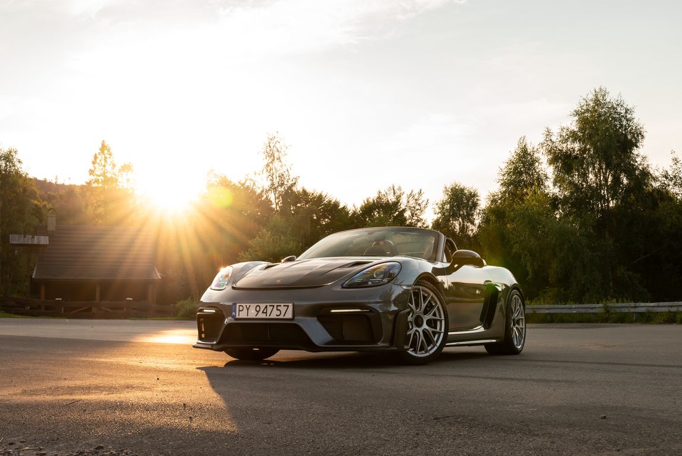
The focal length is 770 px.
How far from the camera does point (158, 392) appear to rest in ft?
16.9

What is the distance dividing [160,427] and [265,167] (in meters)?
67.8

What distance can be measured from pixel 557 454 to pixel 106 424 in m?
2.21

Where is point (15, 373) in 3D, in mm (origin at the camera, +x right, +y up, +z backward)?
(-2719, -1215, -6462)

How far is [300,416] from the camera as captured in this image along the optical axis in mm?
4141

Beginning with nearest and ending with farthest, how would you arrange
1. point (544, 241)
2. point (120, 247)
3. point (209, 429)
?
point (209, 429) < point (544, 241) < point (120, 247)

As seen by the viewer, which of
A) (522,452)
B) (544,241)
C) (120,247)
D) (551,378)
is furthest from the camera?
(120,247)

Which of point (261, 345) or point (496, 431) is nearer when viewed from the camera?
point (496, 431)

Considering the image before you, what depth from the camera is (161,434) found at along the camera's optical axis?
145 inches

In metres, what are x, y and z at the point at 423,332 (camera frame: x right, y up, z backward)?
(0.80, -1.01, -7.46)

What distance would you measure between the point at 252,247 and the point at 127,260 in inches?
592

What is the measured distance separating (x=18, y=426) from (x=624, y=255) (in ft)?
174

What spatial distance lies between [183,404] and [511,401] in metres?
1.98

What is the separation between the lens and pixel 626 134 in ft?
163

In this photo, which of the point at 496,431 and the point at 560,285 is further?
the point at 560,285

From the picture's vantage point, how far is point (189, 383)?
5686 millimetres

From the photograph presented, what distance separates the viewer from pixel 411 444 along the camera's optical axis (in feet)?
11.1

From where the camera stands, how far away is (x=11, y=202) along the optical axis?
253 feet

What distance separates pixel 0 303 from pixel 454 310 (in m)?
40.6

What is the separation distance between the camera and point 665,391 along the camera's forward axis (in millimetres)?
5265

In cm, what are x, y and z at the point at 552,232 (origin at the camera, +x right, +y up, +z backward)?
(1255, -25, -4582)

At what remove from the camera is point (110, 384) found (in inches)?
221

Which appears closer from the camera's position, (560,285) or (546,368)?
(546,368)
